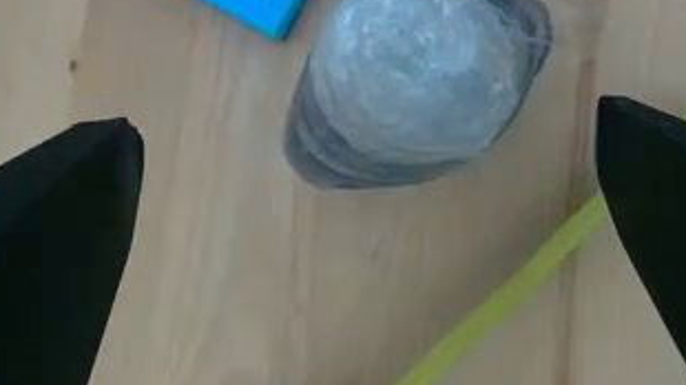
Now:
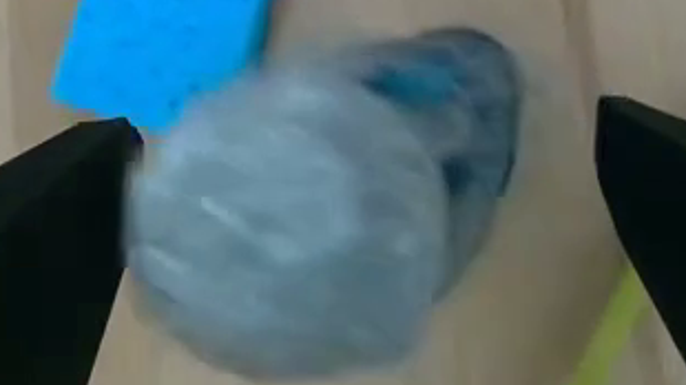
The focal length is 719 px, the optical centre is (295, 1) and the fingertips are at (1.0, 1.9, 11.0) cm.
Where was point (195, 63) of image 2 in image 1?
out of view
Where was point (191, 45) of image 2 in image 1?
out of view
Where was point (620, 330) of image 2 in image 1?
[547, 266]
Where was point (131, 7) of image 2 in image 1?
out of view
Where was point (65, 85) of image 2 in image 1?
out of view
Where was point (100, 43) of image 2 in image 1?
out of view
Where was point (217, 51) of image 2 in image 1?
out of view
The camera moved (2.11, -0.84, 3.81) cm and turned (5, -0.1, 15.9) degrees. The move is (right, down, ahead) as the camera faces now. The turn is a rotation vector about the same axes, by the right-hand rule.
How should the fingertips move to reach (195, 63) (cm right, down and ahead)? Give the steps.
Match in image 1: out of view, so can't triangulate
Estimated depth ≈ 22.2 cm
Right of the camera = (x − centre x) × depth ÷ focal length = (195 − 295) × 22.2 ÷ 719 = -3.1 cm
Down from the camera = (y − centre y) × depth ÷ focal length = (63 − 1) × 22.2 ÷ 719 = 1.9 cm
From the fingertips = (right, down, depth) − fingertips = (-3.1, 1.9, 22.2) − (1.0, 1.9, 11.0) = (-4.1, 0.0, 11.2) cm
Would the fingertips close on that exact spot? no
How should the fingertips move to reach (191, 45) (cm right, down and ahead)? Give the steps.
Match in image 1: out of view, so can't triangulate
Estimated depth ≈ 22.3 cm
Right of the camera = (x − centre x) × depth ÷ focal length = (191 − 295) × 22.3 ÷ 719 = -3.2 cm
Down from the camera = (y − centre y) × depth ÷ focal length = (45 − 1) × 22.3 ÷ 719 = 1.4 cm
From the fingertips = (right, down, depth) − fingertips = (-3.2, 1.4, 22.3) − (1.0, 1.9, 11.0) = (-4.2, -0.5, 11.3) cm
Would the fingertips close on that exact spot? no
